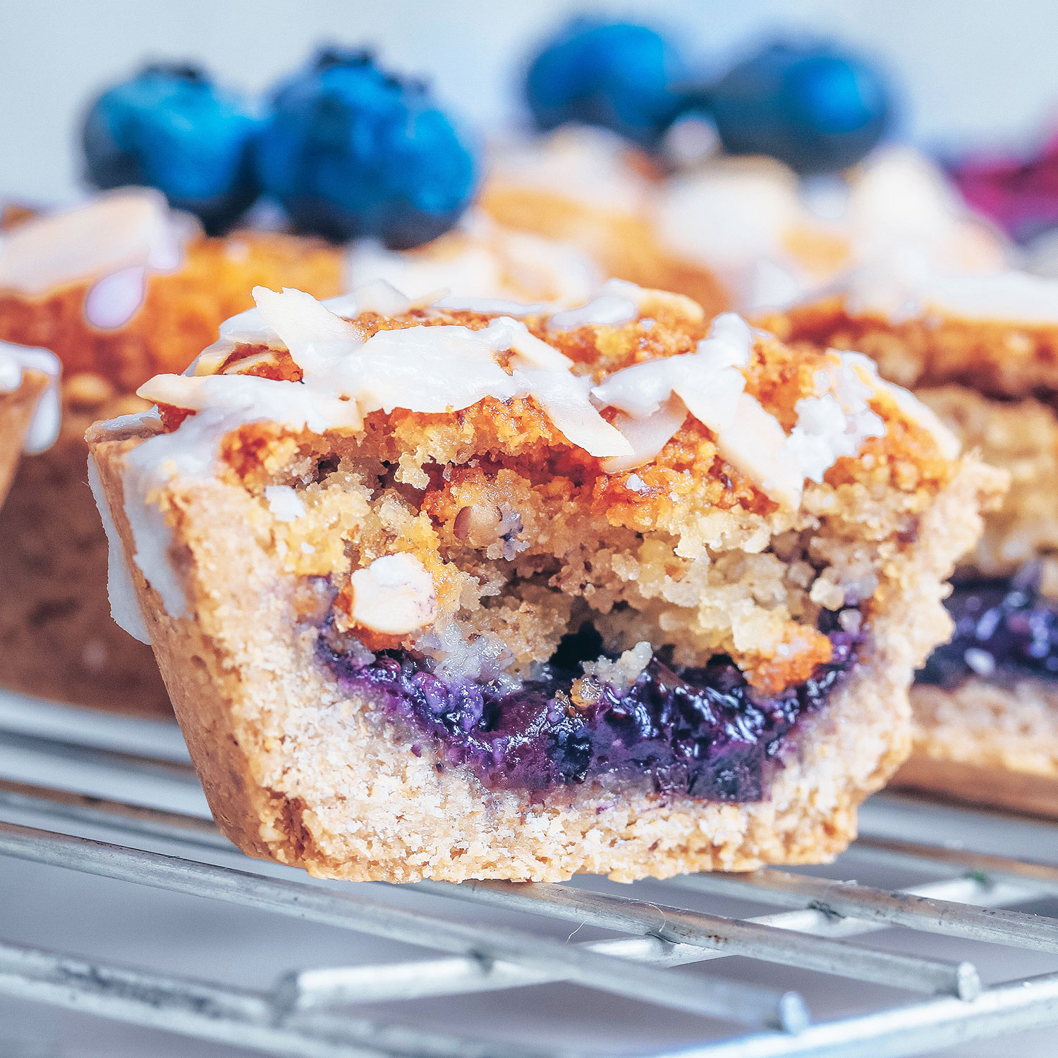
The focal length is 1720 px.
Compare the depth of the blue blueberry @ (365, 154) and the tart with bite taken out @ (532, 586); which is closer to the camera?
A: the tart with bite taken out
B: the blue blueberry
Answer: A: the tart with bite taken out
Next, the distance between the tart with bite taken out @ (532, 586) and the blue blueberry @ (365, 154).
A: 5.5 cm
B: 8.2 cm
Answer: A: 5.5 cm
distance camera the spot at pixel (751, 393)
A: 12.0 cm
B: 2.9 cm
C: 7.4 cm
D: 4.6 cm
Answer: A: 12.0 cm
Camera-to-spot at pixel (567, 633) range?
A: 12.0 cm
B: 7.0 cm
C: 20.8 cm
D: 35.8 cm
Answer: A: 12.0 cm
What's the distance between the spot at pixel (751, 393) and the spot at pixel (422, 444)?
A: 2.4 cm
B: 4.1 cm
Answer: A: 2.4 cm
